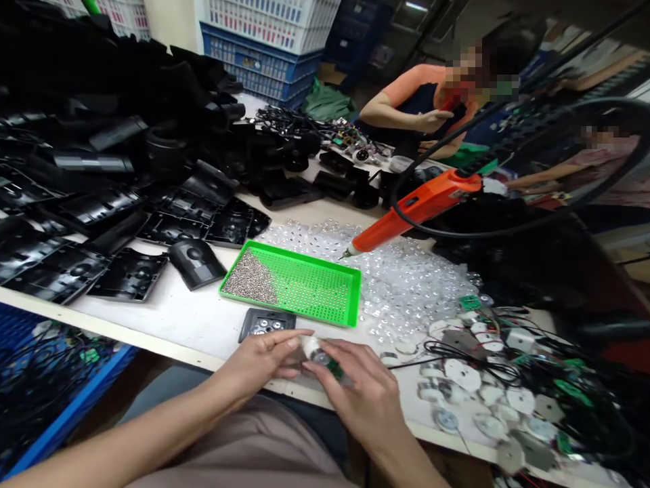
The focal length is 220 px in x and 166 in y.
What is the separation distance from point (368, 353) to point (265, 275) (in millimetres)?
227

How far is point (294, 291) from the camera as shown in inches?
15.74

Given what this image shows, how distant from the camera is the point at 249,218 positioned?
16.82 inches

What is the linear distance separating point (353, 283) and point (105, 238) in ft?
1.507

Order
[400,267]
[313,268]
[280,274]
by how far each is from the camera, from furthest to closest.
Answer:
1. [400,267]
2. [313,268]
3. [280,274]

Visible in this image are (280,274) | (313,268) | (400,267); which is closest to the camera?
(280,274)

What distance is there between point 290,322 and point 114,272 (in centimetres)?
30.2

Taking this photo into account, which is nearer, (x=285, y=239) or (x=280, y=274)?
(x=280, y=274)

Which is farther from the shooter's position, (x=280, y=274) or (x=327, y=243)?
(x=327, y=243)

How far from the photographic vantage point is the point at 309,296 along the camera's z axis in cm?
40.7

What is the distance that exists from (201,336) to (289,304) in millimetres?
155

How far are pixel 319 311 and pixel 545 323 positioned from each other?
1.980ft

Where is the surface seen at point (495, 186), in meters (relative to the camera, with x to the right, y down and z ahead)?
(0.649, -0.296, 0.989)

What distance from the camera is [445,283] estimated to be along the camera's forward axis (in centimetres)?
52.1

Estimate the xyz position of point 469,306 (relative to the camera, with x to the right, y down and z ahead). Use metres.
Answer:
(0.284, 0.166, 0.495)

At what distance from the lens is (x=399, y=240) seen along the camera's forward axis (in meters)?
0.622

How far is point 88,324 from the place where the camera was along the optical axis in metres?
0.247

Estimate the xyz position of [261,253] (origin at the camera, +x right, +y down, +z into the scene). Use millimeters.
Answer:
(-129, 27, 424)

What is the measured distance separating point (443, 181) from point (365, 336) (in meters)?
0.368

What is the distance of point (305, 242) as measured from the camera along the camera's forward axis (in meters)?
0.480

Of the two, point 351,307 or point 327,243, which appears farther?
point 327,243

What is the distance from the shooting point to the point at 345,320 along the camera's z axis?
0.407m

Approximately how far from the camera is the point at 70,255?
276mm
